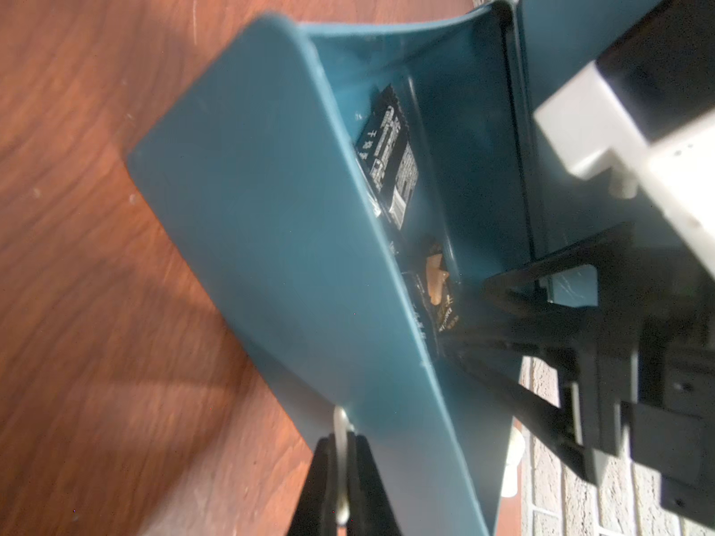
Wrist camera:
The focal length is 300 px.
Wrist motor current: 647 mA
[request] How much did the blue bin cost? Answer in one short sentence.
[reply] The photo can't tell me what the blue bin cost.
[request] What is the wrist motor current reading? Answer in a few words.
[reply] 647 mA
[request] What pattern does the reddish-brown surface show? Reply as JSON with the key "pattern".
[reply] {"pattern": "wood grain"}
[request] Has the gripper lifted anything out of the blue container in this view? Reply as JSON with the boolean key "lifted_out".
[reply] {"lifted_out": false}
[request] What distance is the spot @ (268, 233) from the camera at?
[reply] 6.8 centimetres
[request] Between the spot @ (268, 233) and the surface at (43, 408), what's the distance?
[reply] 6.1 centimetres
